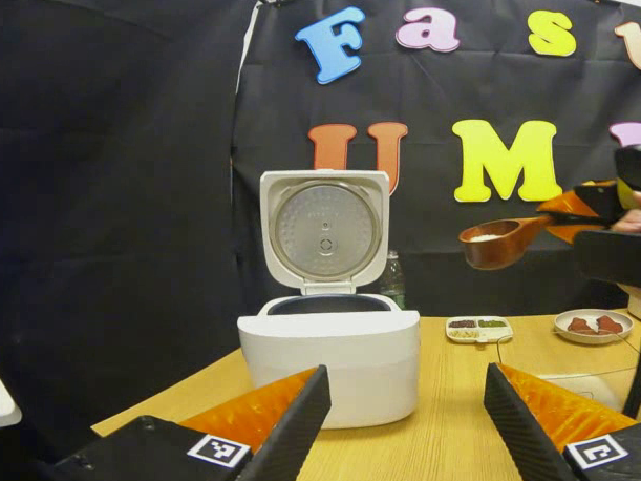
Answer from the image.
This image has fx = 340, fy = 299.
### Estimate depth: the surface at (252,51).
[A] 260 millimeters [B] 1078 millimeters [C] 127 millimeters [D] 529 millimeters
B

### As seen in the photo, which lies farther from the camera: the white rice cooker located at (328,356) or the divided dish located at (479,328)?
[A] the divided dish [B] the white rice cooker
A

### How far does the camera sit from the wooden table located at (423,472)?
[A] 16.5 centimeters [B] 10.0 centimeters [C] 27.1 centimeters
C

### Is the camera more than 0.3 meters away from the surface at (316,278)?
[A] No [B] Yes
B

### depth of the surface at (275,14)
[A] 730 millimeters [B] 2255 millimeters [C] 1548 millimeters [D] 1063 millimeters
D

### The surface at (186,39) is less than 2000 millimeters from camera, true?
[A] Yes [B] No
A

